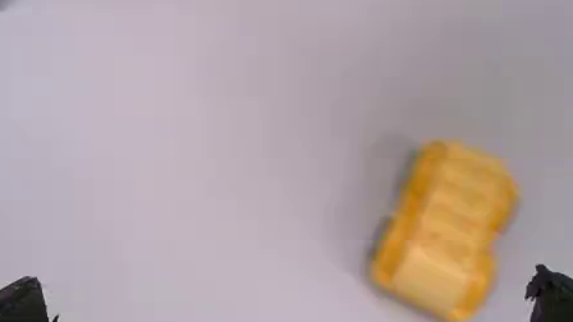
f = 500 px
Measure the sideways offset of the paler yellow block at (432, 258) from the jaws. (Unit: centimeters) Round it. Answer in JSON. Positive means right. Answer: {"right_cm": 7}
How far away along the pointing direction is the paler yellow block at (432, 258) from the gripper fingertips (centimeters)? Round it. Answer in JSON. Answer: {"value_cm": 13}
